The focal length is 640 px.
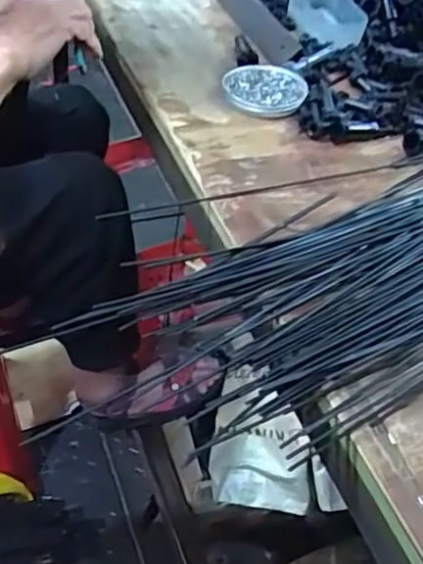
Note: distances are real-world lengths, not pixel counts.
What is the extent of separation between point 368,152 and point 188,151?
0.18m

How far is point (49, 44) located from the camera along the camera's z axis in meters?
0.67

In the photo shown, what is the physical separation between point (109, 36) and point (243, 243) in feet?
1.29

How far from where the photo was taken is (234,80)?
73.4 cm

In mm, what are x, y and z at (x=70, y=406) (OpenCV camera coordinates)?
(-273, 242, 1190)

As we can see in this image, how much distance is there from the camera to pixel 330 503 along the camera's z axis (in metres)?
0.82

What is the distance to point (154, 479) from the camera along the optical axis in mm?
1079

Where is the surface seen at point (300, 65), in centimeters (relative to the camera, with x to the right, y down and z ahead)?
(9.3, -23.3, 75.8)

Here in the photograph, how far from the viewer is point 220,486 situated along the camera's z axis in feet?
2.92

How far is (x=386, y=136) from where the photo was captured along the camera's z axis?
2.276 feet

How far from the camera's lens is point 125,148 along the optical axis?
1.23 m

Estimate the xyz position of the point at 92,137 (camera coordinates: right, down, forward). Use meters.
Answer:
(-0.173, -0.201, 0.937)

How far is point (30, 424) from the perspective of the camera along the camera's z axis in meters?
1.22

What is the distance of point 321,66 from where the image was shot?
2.537 ft
